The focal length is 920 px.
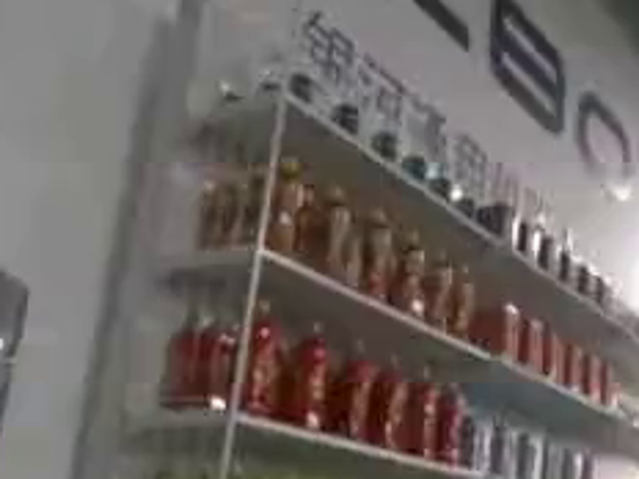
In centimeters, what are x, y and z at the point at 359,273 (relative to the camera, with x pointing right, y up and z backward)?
(10.0, -8.3, -215.4)

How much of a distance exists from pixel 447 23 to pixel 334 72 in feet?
2.355

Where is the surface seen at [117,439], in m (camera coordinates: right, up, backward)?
(-0.411, -0.413, -1.910)

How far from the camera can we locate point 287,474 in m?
2.128

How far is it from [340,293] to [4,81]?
0.777m

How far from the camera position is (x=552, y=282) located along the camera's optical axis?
2.717 m

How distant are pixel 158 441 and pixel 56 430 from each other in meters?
0.205

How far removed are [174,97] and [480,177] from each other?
4.805 ft

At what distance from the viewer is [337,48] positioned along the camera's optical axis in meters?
2.655

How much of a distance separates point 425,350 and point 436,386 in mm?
116

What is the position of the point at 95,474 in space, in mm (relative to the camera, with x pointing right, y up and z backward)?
(-445, -474, -1860)

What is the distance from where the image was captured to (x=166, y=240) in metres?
2.001

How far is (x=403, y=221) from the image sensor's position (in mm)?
2318

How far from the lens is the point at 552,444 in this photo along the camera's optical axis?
3.153 metres

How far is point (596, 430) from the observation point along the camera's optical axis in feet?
10.739

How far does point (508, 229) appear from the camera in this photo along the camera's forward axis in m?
2.569

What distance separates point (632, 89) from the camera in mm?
4552
